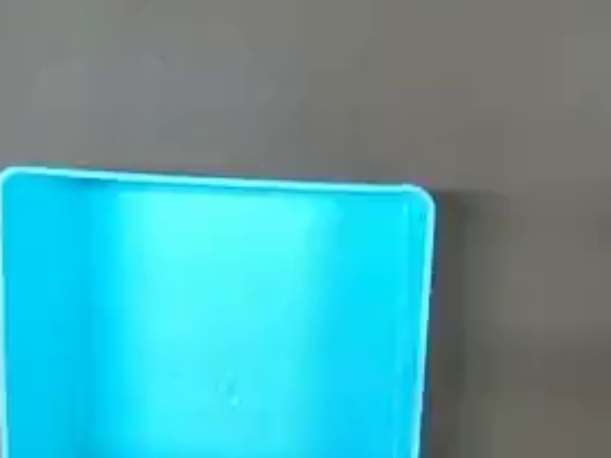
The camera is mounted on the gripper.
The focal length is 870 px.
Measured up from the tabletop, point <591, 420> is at 0.000m.
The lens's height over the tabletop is 0.570m.
